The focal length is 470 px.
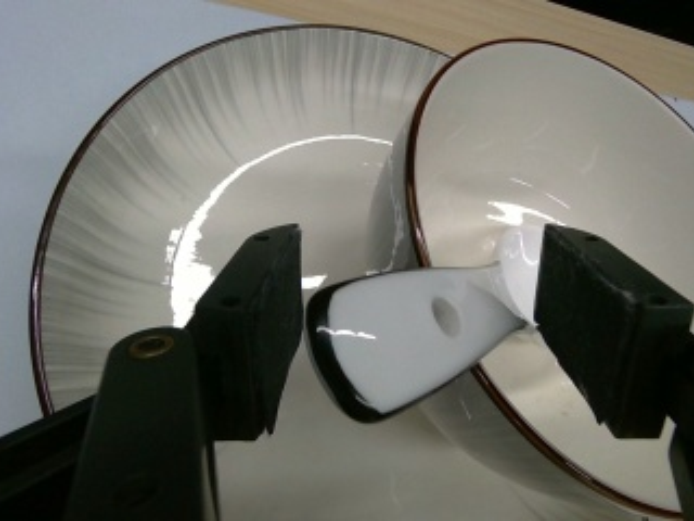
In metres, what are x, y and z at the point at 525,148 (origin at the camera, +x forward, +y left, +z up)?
(0.138, -0.054, 0.034)

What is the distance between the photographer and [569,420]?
145 mm

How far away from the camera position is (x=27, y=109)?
153 mm

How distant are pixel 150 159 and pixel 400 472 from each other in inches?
4.36

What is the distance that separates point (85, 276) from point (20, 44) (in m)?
0.098

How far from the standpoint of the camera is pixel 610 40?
0.320 m

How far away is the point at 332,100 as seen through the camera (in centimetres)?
17.0

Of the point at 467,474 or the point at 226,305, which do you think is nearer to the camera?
the point at 226,305

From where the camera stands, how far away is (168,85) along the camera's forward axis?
13.4 centimetres

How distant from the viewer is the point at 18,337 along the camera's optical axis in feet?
0.415

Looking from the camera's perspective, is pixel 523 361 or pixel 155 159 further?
pixel 523 361

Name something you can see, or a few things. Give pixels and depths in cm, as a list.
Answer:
- bowl [603, 185]: 13.8 cm
- plate [202, 172]: 14.7 cm

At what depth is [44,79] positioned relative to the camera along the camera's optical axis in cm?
15.9

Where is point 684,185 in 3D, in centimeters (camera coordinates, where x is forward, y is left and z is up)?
(12.9, -9.9, 2.2)

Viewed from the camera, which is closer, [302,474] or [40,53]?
[302,474]

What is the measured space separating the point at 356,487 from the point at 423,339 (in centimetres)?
8.3

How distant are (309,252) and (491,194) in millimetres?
60

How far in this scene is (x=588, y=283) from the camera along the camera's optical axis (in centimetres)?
7.2
